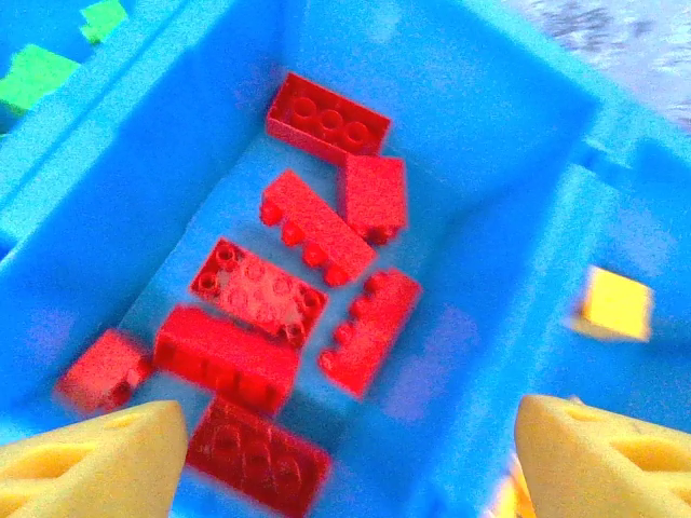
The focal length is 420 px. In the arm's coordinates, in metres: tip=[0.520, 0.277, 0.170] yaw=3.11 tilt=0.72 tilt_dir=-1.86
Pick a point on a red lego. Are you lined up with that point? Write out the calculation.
Red lego: pixel (315, 119)
Where the gripper would land if it went straight down: (295, 390)
Error right in the picture ~ 0.007 m
Error up in the picture ~ 0.146 m
Picture right, in the arm's axes = (cos(yaw), sin(yaw)) = (cos(3.11), sin(3.11)) = (-1.000, 0.032)
Picture up, in the arm's axes = (-sin(yaw), cos(yaw)) = (-0.032, -1.000)
Move = error right * picture right + error up * picture up = 0.007 * (-1.000, 0.032) + 0.146 * (-0.032, -1.000) = (-0.012, -0.146) m
Goal = tip + move = (0.520, 0.277) + (-0.012, -0.146) = (0.508, 0.131) m
Distance to move = sqrt((-0.012)**2 + (-0.146)**2) = 0.146 m
Lined up (within 0.02 m)? 0.146 >= 0.02, so no
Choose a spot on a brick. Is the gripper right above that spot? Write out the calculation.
Brick: pixel (335, 247)
Where the gripper would land if it went straight down: (295, 390)
Error right in the picture ~ 0.016 m
Error up in the picture ~ 0.070 m
Picture right, in the arm's axes = (cos(yaw), sin(yaw)) = (cos(3.11), sin(3.11)) = (-1.000, 0.032)
Picture up, in the arm's axes = (-sin(yaw), cos(yaw)) = (-0.032, -1.000)
Move = error right * picture right + error up * picture up = 0.016 * (-1.000, 0.032) + 0.070 * (-0.032, -1.000) = (-0.018, -0.069) m
Goal = tip + move = (0.520, 0.277) + (-0.018, -0.069) = (0.502, 0.208) m
Distance to move = sqrt((-0.018)**2 + (-0.069)**2) = 0.071 m
Lined up (within 0.02 m)? 0.071 >= 0.02, so no
